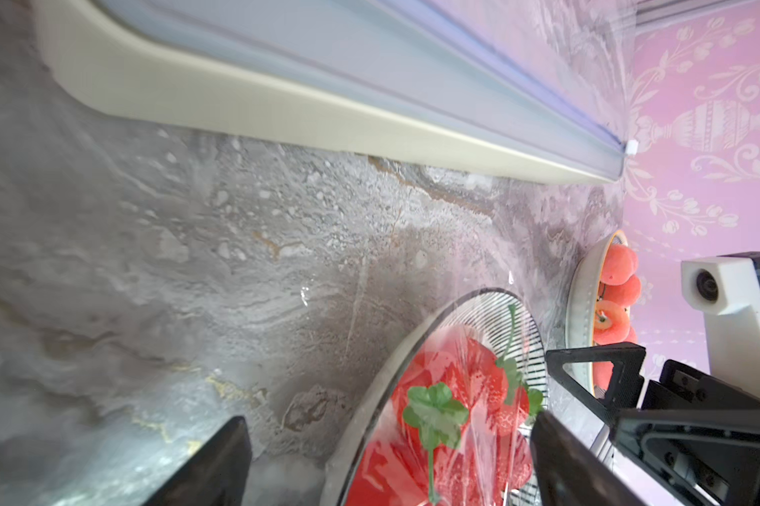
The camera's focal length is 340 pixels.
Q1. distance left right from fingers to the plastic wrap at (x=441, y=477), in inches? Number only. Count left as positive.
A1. -0.8

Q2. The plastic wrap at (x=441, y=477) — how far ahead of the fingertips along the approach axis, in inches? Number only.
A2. 0.9

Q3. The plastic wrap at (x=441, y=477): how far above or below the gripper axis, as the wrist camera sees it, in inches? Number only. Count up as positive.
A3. -2.5

